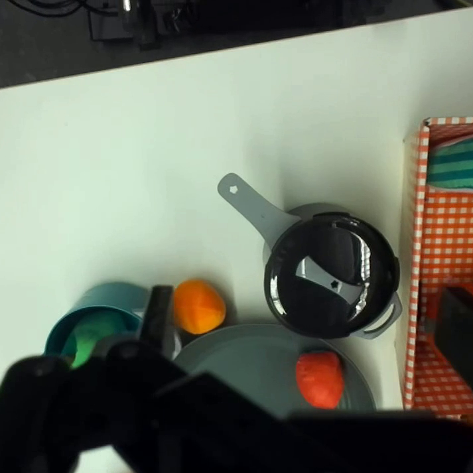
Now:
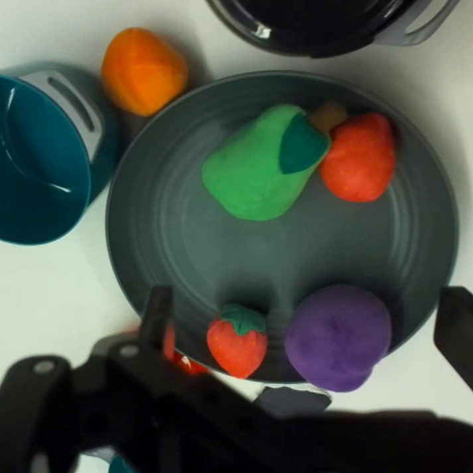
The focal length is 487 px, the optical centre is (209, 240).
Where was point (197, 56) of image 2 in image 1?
[231, 303]
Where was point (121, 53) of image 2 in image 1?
[191, 298]
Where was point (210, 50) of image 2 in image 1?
[238, 300]
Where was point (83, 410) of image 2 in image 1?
on the gripper
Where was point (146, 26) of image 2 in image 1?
[200, 275]
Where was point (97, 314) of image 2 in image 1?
[104, 460]
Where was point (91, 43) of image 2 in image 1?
[160, 277]
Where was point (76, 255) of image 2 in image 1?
hidden
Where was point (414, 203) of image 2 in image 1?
[349, 408]
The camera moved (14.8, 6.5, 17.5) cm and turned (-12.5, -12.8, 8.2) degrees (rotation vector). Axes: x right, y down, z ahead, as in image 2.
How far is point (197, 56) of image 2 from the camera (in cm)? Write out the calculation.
In image 1: (231, 303)
Lens distortion: small
With the camera's turn undone = (231, 303) rotated by (12.5, 12.8, -8.2) degrees = (344, 185)
Disparity in x = 344 − 197 = 147 px
Pixels from centre = 344 − 209 = 135 px
Depth = (focal length × move right − pixels from centre × move ahead) / disparity = (487 × 14.8 − 135 × 17.5) / 147 = (7207.6 − 2362.5) / 147 = 4845.1 / 147 = 33.0 cm
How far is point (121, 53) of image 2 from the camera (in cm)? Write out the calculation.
In image 1: (191, 298)
Lens distortion: small
With the camera's turn undone = (191, 298) rotated by (12.5, 12.8, -8.2) degrees = (302, 185)
Disparity in x = 302 − 121 = 181 px
Pixels from centre = 302 − 209 = 93 px
Depth = (focal length × move right − pixels from centre × move ahead) / disparity = (487 × 14.8 − 93 × 17.5) / 181 = (7207.6 − 1627.5) / 181 = 5580.1 / 181 = 30.8 cm
